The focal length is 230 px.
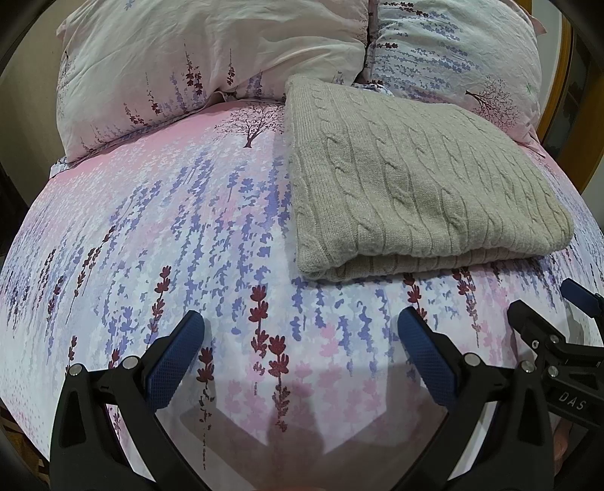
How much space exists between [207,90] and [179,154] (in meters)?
0.11

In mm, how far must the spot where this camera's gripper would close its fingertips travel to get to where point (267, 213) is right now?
61

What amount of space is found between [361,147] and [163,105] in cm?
28.0

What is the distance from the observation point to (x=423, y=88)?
0.811ft

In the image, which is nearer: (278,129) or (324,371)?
(324,371)

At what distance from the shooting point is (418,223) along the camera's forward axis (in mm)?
105

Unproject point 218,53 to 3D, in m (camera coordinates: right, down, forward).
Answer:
(-0.096, -0.224, 0.189)

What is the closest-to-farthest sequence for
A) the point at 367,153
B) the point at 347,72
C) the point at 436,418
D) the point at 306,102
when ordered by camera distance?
the point at 436,418
the point at 367,153
the point at 306,102
the point at 347,72

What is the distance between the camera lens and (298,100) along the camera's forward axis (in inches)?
6.04

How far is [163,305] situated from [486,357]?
185mm

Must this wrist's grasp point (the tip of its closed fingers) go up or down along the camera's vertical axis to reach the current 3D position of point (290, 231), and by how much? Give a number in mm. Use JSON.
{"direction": "up", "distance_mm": 43}

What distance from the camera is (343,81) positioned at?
0.834 ft

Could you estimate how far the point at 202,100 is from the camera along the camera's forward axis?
0.820 ft

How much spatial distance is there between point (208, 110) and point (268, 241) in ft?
0.82

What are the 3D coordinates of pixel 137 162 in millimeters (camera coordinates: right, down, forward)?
(-189, -96, 209)

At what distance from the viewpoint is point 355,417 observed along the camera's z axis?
3.10 inches

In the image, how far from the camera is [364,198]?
0.363 ft

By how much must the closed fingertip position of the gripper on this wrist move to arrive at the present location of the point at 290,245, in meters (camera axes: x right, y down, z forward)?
(-0.006, -0.035, 0.001)

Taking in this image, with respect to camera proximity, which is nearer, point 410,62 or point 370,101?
point 370,101

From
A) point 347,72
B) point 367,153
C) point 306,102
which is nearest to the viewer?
point 367,153

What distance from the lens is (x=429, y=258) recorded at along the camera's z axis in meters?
0.11

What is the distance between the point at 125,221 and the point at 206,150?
10.4 centimetres

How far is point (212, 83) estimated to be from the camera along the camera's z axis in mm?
225

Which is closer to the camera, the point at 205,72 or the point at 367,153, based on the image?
the point at 367,153

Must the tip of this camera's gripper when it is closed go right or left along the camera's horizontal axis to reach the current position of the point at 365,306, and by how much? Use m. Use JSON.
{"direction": "right", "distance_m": 0.033}

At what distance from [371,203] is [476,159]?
0.353 feet

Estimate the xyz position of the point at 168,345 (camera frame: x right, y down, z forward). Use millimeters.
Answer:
(-51, 38, 73)
